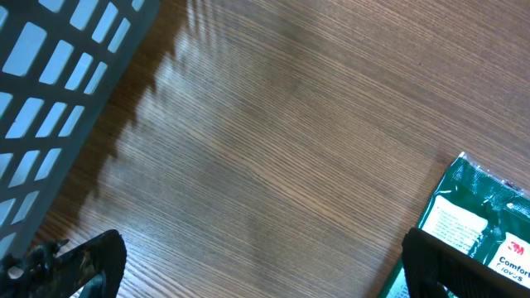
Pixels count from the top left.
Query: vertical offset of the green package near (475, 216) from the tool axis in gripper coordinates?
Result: Down 0.095 m
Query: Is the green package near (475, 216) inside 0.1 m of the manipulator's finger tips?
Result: No
